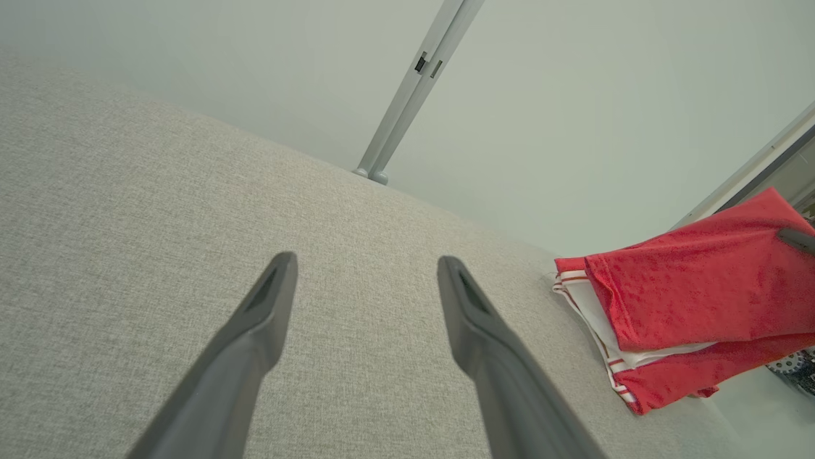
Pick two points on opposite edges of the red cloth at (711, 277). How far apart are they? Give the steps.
True span ≈ 12.3 cm
Opposite edges: (691, 224), (735, 341)
Span in pixels = sqrt((735 - 691)^2 + (341 - 224)^2) = 125 px
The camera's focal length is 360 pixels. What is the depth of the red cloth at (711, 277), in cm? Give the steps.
Distance from the camera = focal length * true span / span in pixels = 360 * 12.3 / 125 = 35.4 cm
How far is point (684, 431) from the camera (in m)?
0.357
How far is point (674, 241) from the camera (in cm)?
37.2
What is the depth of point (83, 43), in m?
0.547
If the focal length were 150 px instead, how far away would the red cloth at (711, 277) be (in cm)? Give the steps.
Distance from the camera = focal length * true span / span in pixels = 150 * 12.3 / 125 = 14.8 cm
